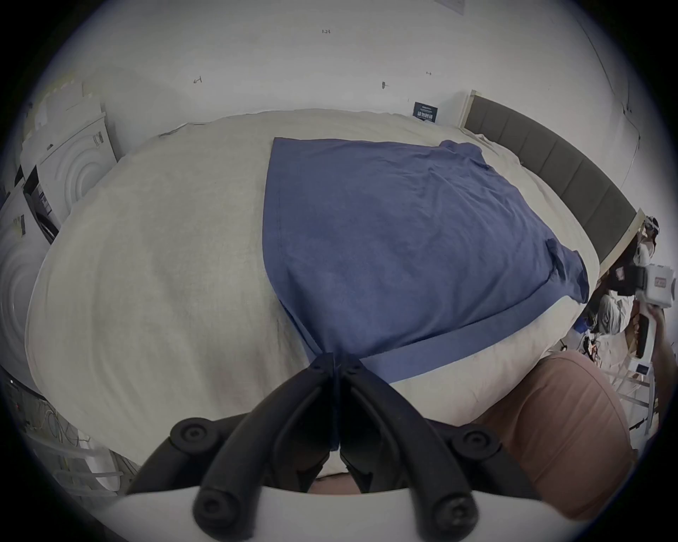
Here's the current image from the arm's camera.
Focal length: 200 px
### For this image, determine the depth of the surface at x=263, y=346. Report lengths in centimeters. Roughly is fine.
About 15 centimeters

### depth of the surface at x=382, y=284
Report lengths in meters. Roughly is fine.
About 0.19 meters

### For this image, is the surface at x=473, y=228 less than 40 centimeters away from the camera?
Yes

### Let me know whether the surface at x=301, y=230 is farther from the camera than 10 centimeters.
Yes

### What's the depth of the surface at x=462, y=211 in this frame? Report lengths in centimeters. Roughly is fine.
About 28 centimeters

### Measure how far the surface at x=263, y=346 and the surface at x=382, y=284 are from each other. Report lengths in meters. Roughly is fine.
About 0.12 meters

